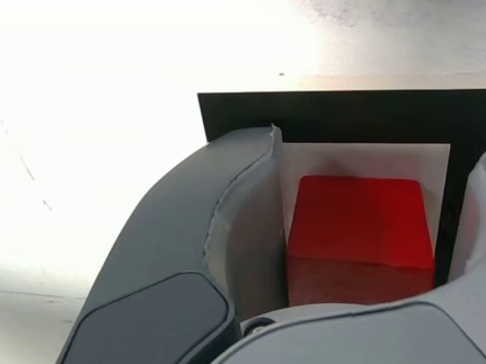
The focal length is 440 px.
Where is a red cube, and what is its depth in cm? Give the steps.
Location: (359, 249)
Endpoints: (289, 240), (430, 240)
Apparent size = 430 − 289 = 141 px
Actual size ≈ 3.9 cm
Distance = focal length × actual size ÷ apparent size = 440 × 3.9 ÷ 141 = 12.2 cm
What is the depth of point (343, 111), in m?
0.14
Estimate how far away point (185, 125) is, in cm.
14.9
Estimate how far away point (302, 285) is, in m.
0.13
